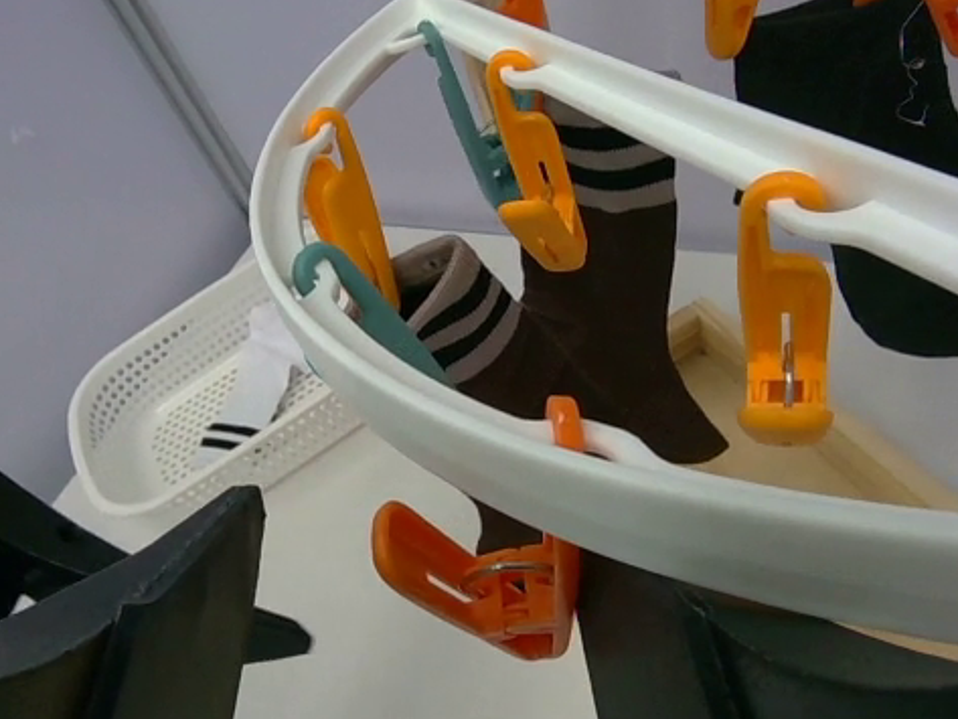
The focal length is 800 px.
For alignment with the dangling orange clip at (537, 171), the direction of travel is right.
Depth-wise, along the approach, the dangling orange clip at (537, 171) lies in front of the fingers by 113 mm.
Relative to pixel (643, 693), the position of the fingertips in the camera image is higher.
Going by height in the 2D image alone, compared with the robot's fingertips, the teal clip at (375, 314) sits higher.
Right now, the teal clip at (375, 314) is 40 mm from the gripper tips.
